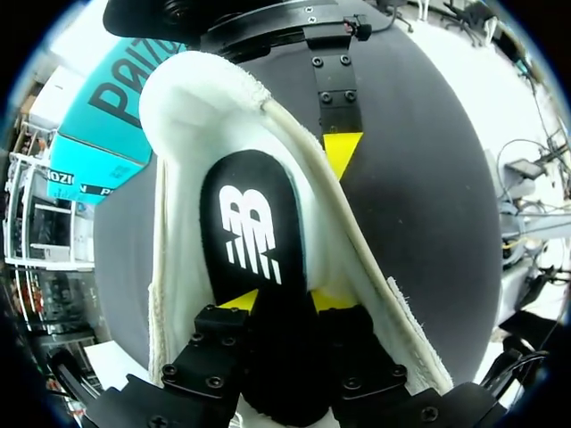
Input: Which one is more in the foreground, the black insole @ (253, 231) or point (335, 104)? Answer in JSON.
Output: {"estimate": "point (335, 104)"}
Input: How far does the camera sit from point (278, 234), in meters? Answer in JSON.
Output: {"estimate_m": 0.107}
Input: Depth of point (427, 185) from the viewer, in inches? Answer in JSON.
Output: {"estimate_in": 4.4}
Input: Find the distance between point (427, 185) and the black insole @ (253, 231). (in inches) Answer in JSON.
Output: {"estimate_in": 5.1}
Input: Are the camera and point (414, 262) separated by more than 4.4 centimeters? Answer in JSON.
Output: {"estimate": true}
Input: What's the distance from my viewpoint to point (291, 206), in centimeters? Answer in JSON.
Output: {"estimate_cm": 10.4}
